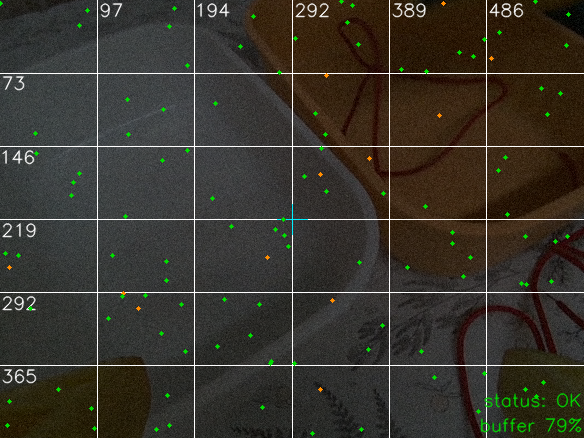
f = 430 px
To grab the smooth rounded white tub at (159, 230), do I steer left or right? left
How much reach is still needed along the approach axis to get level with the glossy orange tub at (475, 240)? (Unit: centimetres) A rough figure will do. 9 cm
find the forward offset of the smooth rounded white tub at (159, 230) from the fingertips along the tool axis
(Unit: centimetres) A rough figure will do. 16 cm
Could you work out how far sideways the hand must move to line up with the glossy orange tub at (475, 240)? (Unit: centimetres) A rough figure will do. right 7 cm
